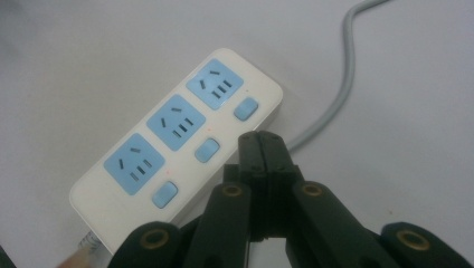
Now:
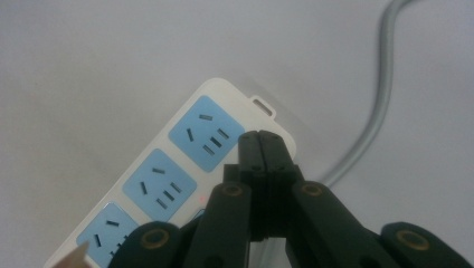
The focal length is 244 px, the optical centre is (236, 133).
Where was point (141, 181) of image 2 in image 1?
[162, 117]
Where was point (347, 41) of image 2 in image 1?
[319, 36]
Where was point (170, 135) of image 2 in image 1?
[187, 85]
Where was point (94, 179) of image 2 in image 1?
[119, 133]
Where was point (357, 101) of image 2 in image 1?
[330, 75]
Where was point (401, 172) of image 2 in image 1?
[370, 126]
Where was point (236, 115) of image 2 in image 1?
[237, 71]
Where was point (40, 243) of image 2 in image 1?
[64, 187]
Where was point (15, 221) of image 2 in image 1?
[46, 167]
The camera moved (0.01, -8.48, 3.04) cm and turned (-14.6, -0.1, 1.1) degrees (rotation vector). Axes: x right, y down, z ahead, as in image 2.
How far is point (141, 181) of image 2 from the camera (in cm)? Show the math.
Match in image 1: (162, 117)
Lens distortion: small
Corrected for the turn = (162, 117) rotated by (14.6, 0.1, -1.1) degrees = (158, 54)
Shift in y = 54 - 181 = -127 px
Pixels from centre = 54 - 133 = -79 px
Depth = (focal length · move down - pixels from centre · move ahead) / shift = (244 · (-8.48) - (-79) · 3.04) / (-127) = (-2069.12 - (-240.16)) / (-127) = -1828.96 / (-127) = 14.4 cm
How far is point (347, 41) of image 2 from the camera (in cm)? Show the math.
Match in image 1: (319, 36)
Lens distortion: small
Corrected for the turn = (319, 36) rotated by (14.6, 0.1, -1.1) degrees = (329, -48)
Shift in y = -48 - 41 = -89 px
Pixels from centre = -48 - 133 = -181 px
Depth = (focal length · move down - pixels from centre · move ahead) / shift = (244 · (-8.48) - (-181) · 3.04) / (-89) = (-2069.12 - (-550.24)) / (-89) = -1518.88 / (-89) = 17.1 cm
